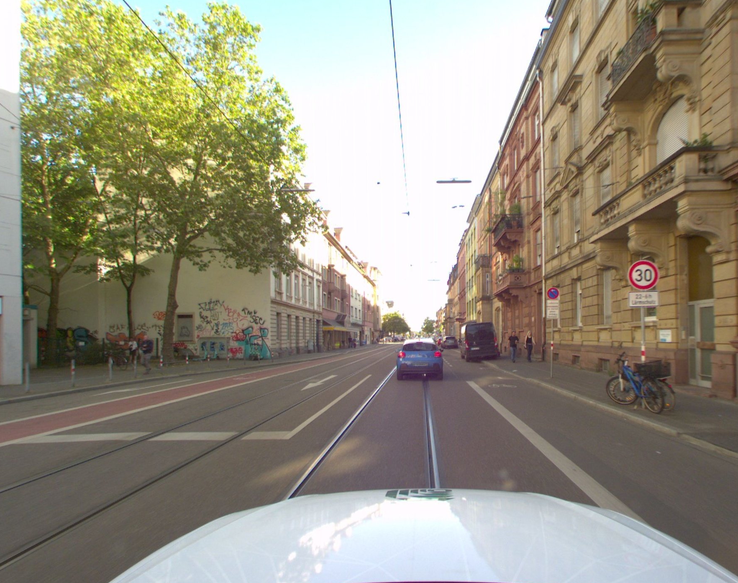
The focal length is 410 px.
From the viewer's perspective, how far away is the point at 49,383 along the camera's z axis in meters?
17.2

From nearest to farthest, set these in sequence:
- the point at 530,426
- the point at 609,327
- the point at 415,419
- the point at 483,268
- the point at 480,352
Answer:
the point at 530,426, the point at 415,419, the point at 609,327, the point at 480,352, the point at 483,268

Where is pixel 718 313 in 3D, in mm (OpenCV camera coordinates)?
(7815, 450, 8244)

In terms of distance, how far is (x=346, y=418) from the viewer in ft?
25.3

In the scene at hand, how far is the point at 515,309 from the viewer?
2743cm

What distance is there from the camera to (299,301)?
38.2m

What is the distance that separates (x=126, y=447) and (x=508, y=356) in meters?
24.9

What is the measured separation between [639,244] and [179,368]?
2292 cm

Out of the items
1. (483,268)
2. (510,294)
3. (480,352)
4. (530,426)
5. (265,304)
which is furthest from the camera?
(483,268)

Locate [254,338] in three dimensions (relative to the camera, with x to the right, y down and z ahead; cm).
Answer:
(-818, 349, 3058)

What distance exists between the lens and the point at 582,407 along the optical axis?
824 cm

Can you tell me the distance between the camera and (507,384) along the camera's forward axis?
42.0ft

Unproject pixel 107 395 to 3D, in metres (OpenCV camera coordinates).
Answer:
(-8.05, 3.28, 13.36)

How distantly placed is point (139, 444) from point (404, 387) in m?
7.40

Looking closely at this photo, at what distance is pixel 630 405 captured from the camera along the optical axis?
767 centimetres

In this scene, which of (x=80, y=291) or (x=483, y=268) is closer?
(x=80, y=291)

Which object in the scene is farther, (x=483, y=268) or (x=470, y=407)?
(x=483, y=268)

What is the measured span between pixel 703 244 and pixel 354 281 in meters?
61.2

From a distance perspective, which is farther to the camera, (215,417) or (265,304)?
(265,304)

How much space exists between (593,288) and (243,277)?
23969 mm

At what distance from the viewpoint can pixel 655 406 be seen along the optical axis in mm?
6913

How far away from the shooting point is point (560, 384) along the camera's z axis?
1145cm

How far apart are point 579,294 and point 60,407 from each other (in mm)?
18698
